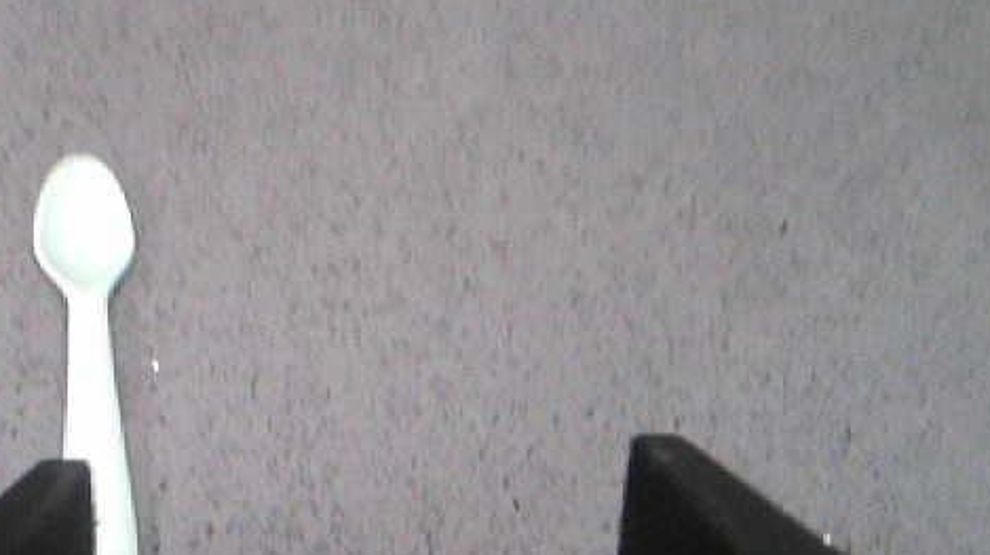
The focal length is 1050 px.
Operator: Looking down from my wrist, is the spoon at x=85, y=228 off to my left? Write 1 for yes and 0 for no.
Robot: 1
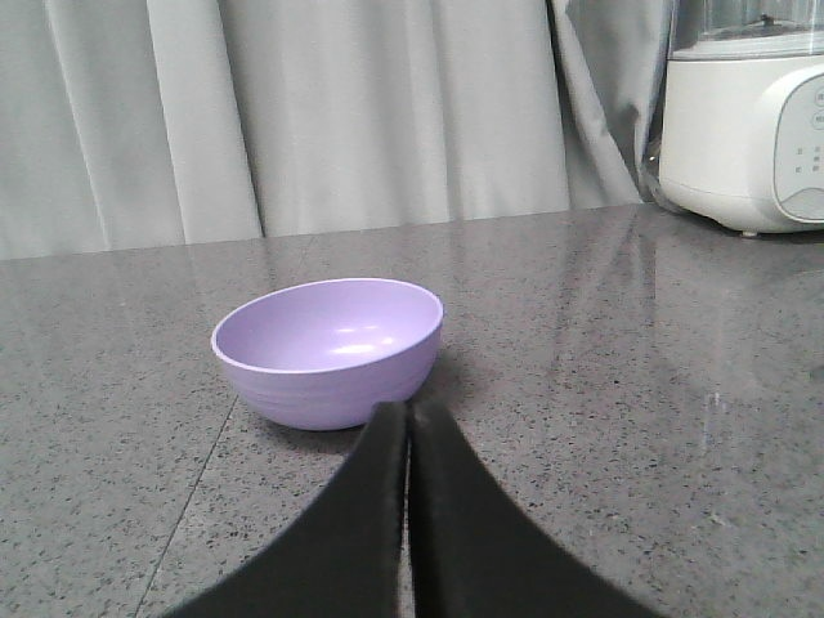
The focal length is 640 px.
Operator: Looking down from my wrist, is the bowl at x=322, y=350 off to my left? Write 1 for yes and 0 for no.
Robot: 1
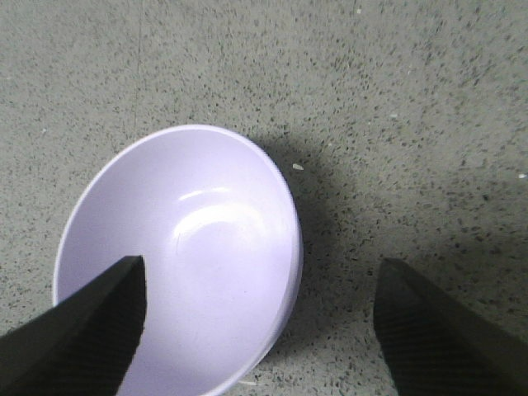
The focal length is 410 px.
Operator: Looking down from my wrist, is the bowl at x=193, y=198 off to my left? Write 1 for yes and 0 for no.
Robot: 1
